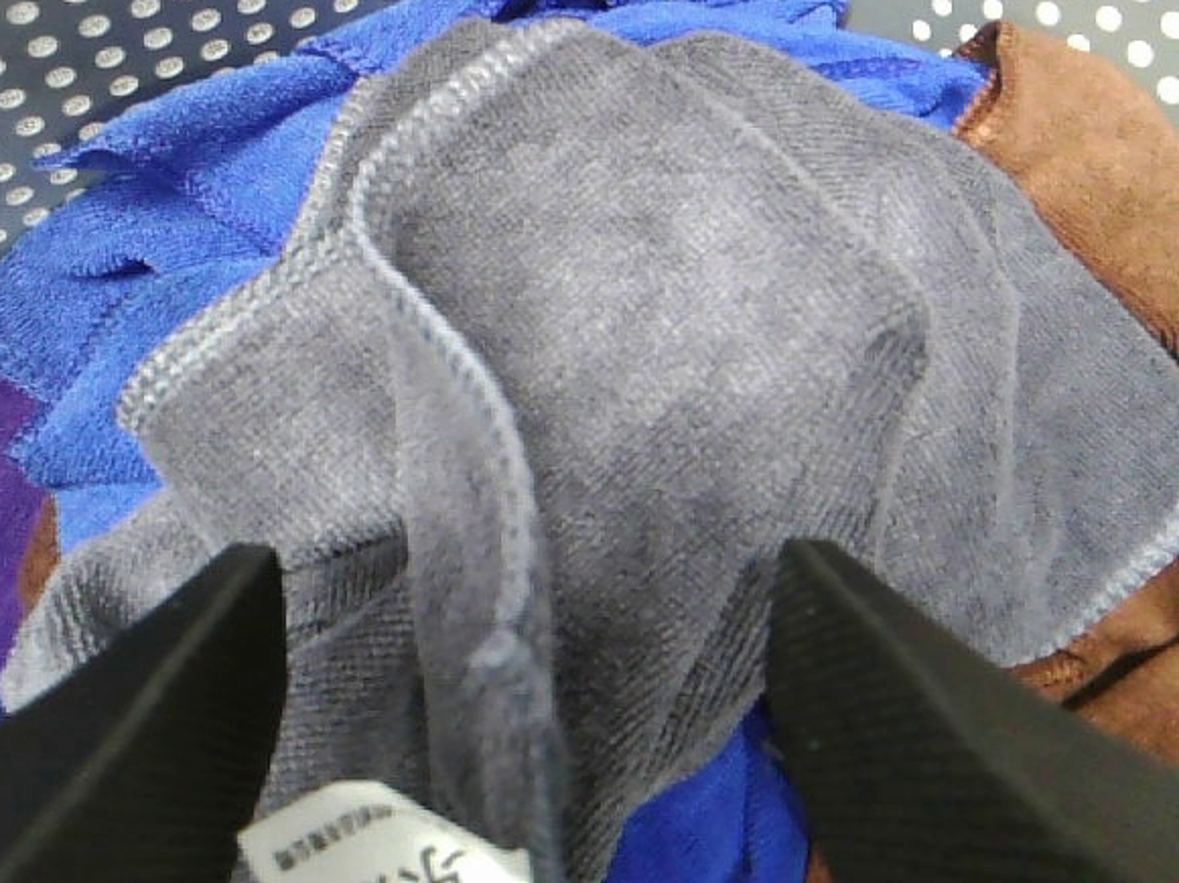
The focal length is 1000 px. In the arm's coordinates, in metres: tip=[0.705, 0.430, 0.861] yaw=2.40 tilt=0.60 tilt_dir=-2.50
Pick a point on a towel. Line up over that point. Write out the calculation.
Towel: at (692, 315)
Spot straight below the gripper: (525, 614)
Error right in the picture ≈ 0.027 m
Error up in the picture ≈ 0.042 m
Picture right, in the arm's axes = (cos(yaw), sin(yaw)) = (cos(2.40), sin(2.40)) = (-0.737, 0.675)
Picture up, in the arm's axes = (-sin(yaw), cos(yaw)) = (-0.675, -0.737)
Move = error right × picture right + error up × picture up = 0.027 × (-0.737, 0.675) + 0.042 × (-0.675, -0.737) = (-0.048, -0.013) m
Target = tip + move = (0.705, 0.430) + (-0.048, -0.013) = (0.657, 0.417) m
Length of the move = √((-0.048)² + (-0.013)²) = 0.050 m
Already lined up (within 0.02 m)? 0.050 ≥ 0.02, so no
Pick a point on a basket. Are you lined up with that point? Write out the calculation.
Basket: at (86, 31)
Spot straight below the gripper: (525, 614)
Error right in the picture ≈ -0.076 m
Error up in the picture ≈ 0.105 m
Picture right, in the arm's axes = (cos(yaw), sin(yaw)) = (cos(2.40), sin(2.40)) = (-0.737, 0.675)
Picture up, in the arm's axes = (-sin(yaw), cos(yaw)) = (-0.675, -0.737)
Move = error right × picture right + error up × picture up = -0.076 × (-0.737, 0.675) + 0.105 × (-0.675, -0.737) = (-0.015, -0.129) m
Target = tip + move = (0.705, 0.430) + (-0.015, -0.129) = (0.690, 0.301) m
Length of the move = √((-0.015)² + (-0.129)²) = 0.130 m
Lined up (within 0.02 m)? 0.130 ≥ 0.02, so no
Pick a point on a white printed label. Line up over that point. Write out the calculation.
White printed label: at (370, 845)
Spot straight below the gripper: (525, 614)
Error right in the picture ≈ -0.017 m
Error up in the picture ≈ -0.023 m
Picture right, in the arm's axes = (cos(yaw), sin(yaw)) = (cos(2.40), sin(2.40)) = (-0.737, 0.675)
Picture up, in the arm's axes = (-sin(yaw), cos(yaw)) = (-0.675, -0.737)
Move = error right × picture right + error up × picture up = -0.017 × (-0.737, 0.675) + (-0.023) × (-0.675, -0.737) = (0.028, 0.005) m
Target = tip + move = (0.705, 0.430) + (0.028, 0.005) = (0.733, 0.435) m
Length of the move = √(0.028² + 0.005²) = 0.028 m
Already lined up (within 0.02 m)? 0.028 ≥ 0.02, so no
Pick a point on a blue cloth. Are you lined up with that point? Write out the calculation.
Blue cloth: at (187, 153)
Spot straight below the gripper: (525, 614)
Error right in the picture ≈ -0.062 m
Error up in the picture ≈ 0.093 m
Picture right, in the arm's axes = (cos(yaw), sin(yaw)) = (cos(2.40), sin(2.40)) = (-0.737, 0.675)
Picture up, in the arm's axes = (-sin(yaw), cos(yaw)) = (-0.675, -0.737)
Move = error right × picture right + error up × picture up = -0.062 × (-0.737, 0.675) + 0.093 × (-0.675, -0.737) = (-0.017, -0.110) m
Target = tip + move = (0.705, 0.430) + (-0.017, -0.110) = (0.688, 0.320) m
Length of the move = √((-0.017)² + (-0.110)²) = 0.111 m
Lined up (within 0.02 m)? 0.111 ≥ 0.02, so no
